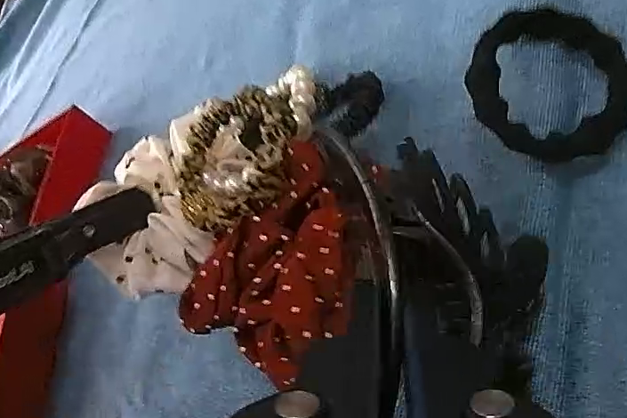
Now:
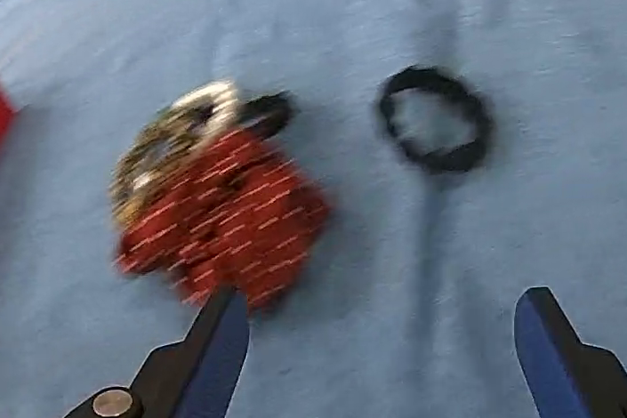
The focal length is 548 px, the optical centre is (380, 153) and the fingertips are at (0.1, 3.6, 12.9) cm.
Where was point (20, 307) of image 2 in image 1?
[122, 365]
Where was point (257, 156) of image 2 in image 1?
[330, 174]
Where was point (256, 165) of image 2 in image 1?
[329, 187]
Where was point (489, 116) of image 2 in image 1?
out of view
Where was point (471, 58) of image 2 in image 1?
out of view
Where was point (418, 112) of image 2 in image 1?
[528, 74]
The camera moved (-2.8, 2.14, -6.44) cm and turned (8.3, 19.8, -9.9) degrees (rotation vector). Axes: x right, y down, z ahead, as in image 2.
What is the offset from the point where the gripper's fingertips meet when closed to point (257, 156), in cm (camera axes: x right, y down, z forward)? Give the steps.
Match in image 1: (330, 174)
Lens distortion: small
With the camera's turn undone = (330, 174) rotated by (-8.3, -19.8, 9.9) degrees = (112, 233)
Disparity in x = 112 - 257 = -145 px
Pixels from centre = 112 - 380 = -268 px
Depth = (focal length * move right - pixels from centre * move ahead) / disparity = (548 * (-2.8) - (-268) * (-6.44)) / (-145) = (-1534.4 - 1725.92) / (-145) = -3260.32 / (-145) = 22.5 cm
Right of the camera: about -5.2 cm
Down from the camera: about 0.2 cm
From the fingertips = (right, down, depth) - fingertips = (-5.2, 0.2, 22.5) - (0.1, 3.6, 12.9) = (-5.3, -3.4, 9.6) cm
Is that point where the fingertips would close? no
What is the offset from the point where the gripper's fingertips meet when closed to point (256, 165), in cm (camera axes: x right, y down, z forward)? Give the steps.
Match in image 1: (329, 187)
Lens distortion: small
With the camera's turn undone = (329, 187) rotated by (-8.3, -19.8, 9.9) degrees = (107, 248)
Disparity in x = 107 - 256 = -149 px
Pixels from centre = 107 - 380 = -273 px
Depth = (focal length * move right - pixels from centre * move ahead) / disparity = (548 * (-2.8) - (-273) * (-6.44)) / (-149) = (-1534.4 - 1758.12) / (-149) = -3292.52 / (-149) = 22.1 cm
Right of the camera = (x - centre x) * depth / focal length = (256 - 380) * 22.1 / 548 = -5.0 cm
Down from the camera = (y - centre y) * depth / focal length = (165 - 153) * 22.1 / 548 = 0.5 cm
From the fingertips = (right, down, depth) - fingertips = (-5.0, 0.5, 22.1) - (0.1, 3.6, 12.9) = (-5.1, -3.1, 9.2) cm
Is that point where the fingertips would close? no
